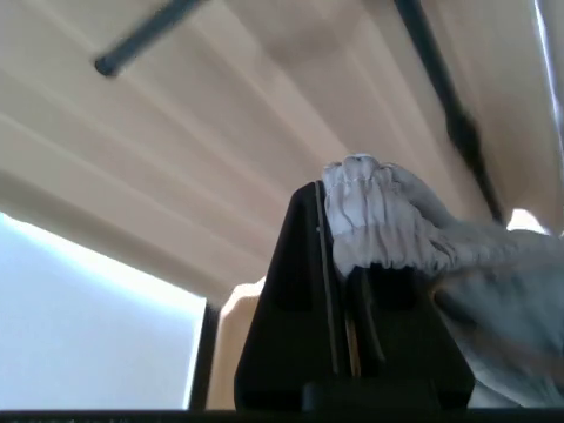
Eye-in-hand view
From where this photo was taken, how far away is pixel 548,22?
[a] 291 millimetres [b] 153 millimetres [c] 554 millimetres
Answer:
[c] 554 millimetres
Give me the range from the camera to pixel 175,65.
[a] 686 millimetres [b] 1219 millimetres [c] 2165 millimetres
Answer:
[a] 686 millimetres
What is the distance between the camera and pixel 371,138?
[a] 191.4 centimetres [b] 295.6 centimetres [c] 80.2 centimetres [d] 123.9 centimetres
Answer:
[c] 80.2 centimetres
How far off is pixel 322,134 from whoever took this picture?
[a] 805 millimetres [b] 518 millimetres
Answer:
[a] 805 millimetres
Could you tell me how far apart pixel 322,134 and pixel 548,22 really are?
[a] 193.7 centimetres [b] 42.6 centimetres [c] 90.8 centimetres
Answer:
[b] 42.6 centimetres
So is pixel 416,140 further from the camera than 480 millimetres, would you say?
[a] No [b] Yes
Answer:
[b] Yes
